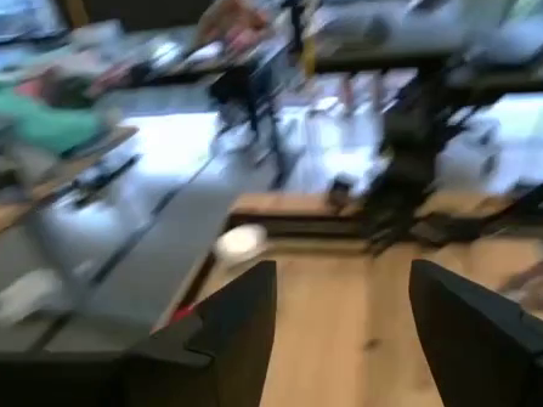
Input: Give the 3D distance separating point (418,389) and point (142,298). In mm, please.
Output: 1693
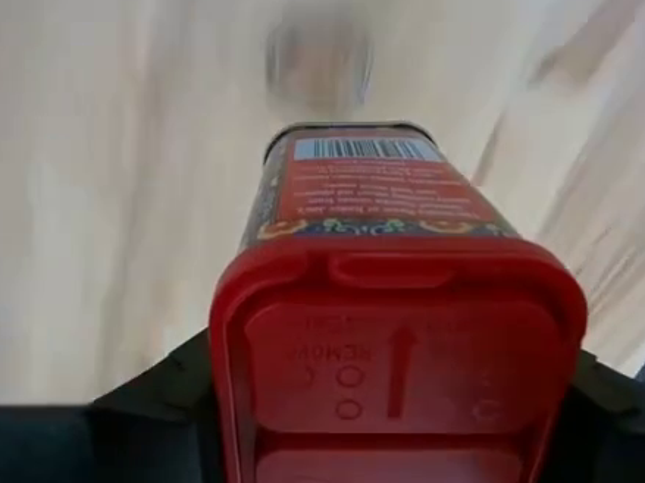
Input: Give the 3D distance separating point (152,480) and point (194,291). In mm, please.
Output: 227
